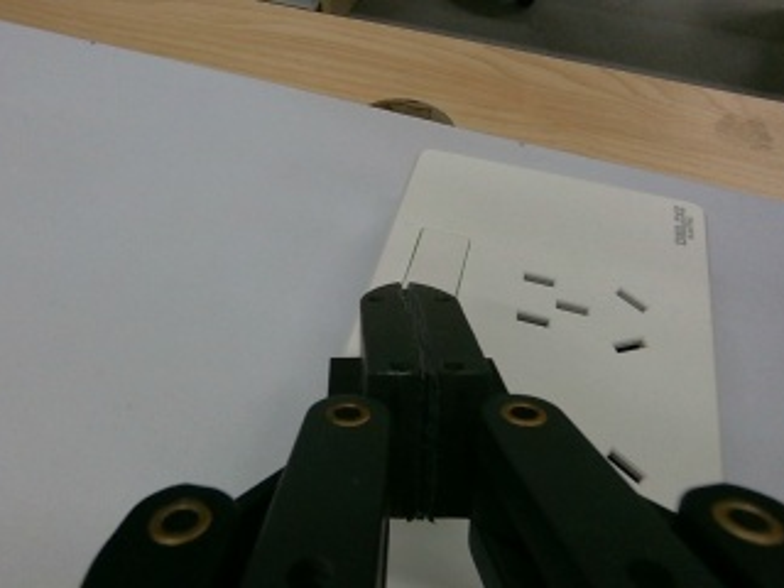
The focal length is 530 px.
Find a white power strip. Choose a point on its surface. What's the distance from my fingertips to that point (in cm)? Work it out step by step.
Where the fingertips would meet: pixel (401, 324), depth ≈ 11.2 cm
White power strip: pixel (567, 258), depth ≈ 14.2 cm
Forward = object depth - fingertip depth = 14.2 - 11.2 = 3.0 cm
Right of the fingertips ≈ 4.7 cm
Down from the fingertips ≈ -1.6 cm
Total distance = √(forward² + right² + down²) = √(3.0² + 4.7² + (-1.6)²) = 5.8 cm
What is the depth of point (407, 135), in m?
0.21
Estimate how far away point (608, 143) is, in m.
0.24
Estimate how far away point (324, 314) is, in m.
0.16
